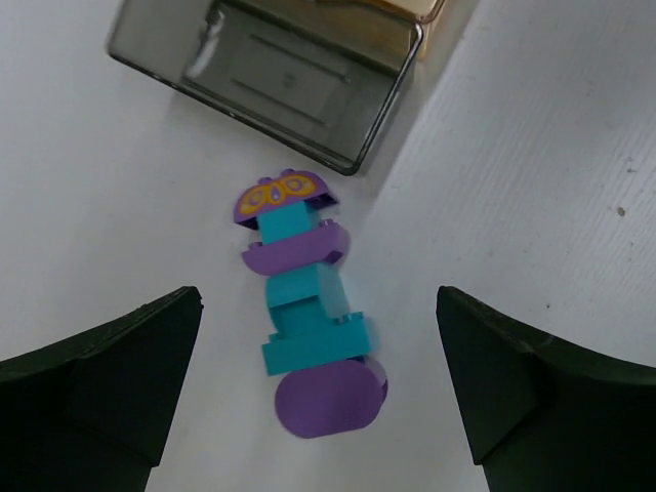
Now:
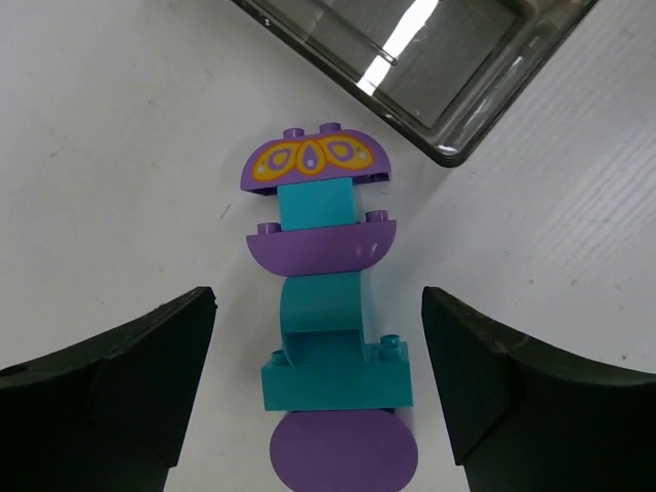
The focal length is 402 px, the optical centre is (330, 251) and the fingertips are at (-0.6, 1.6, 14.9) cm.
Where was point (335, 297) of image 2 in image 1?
[302, 282]
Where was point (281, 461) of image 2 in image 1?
[284, 413]
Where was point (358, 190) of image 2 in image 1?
[317, 213]
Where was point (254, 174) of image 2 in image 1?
[241, 211]
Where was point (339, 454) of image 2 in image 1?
[326, 400]
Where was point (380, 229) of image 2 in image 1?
[327, 230]
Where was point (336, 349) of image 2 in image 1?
[311, 320]
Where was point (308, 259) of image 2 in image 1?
[282, 261]
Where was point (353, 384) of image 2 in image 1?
[326, 343]
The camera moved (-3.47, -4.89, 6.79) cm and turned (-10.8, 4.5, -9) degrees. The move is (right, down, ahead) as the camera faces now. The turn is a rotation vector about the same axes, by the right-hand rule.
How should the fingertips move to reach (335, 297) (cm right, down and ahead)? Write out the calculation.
Match in image 1: (302, 282)
Lens distortion: small
With the camera's turn undone = (302, 282) rotated by (10.8, -4.5, 9) degrees = (271, 199)
Shift in y = 199 - 297 = -98 px
Pixels from centre = 199 - 251 = -52 px
Depth = (focal length · move down - pixels from centre · move ahead) / shift = (402 · (-4.89) - (-52) · 6.79) / (-98) = (-1965.78 - (-353.08)) / (-98) = -1612.7 / (-98) = 16.5 cm
Right of the camera = (x - centre x) · depth / focal length = (335 - 330) · 16.5 / 402 = 0.2 cm
Down from the camera = (y - centre y) · depth / focal length = (297 - 251) · 16.5 / 402 = 1.9 cm
From the fingertips = (right, down, depth) - fingertips = (0.2, 1.9, 16.5) - (-0.6, 1.6, 14.9) = (0.8, 0.3, 1.6) cm
If I closed now, would that point be between the fingertips? maybe
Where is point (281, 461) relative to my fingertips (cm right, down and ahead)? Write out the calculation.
Match in image 1: (284, 413)
Lens distortion: small
With the camera's turn undone = (284, 413) rotated by (10.8, -4.5, 9) degrees = (237, 321)
Shift in y = 321 - 461 = -140 px
Pixels from centre = 321 - 251 = 70 px
Depth = (focal length · move down - pixels from centre · move ahead) / shift = (402 · (-4.89) - 70 · 6.79) / (-140) = (-1965.78 - 475.3) / (-140) = -2441.08 / (-140) = 17.4 cm
Right of the camera = (x - centre x) · depth / focal length = (281 - 330) · 17.4 / 402 = -2.1 cm
Down from the camera = (y - centre y) · depth / focal length = (461 - 251) · 17.4 / 402 = 9.1 cm
From the fingertips = (right, down, depth) - fingertips = (-2.1, 9.1, 17.4) - (-0.6, 1.6, 14.9) = (-1.5, 7.5, 2.5) cm
If I closed now, would that point be between the fingertips? no
